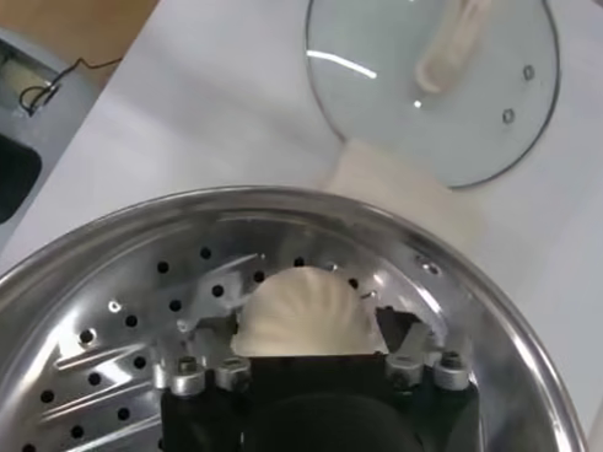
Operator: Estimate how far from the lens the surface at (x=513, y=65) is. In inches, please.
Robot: 17.5 in
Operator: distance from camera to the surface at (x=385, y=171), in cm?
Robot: 40.5 cm
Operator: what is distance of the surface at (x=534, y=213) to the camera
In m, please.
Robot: 0.438 m
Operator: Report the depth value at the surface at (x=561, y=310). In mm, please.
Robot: 434 mm
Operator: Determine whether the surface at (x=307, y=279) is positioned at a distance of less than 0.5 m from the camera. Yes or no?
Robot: Yes
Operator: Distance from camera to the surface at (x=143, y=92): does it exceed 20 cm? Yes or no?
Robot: Yes
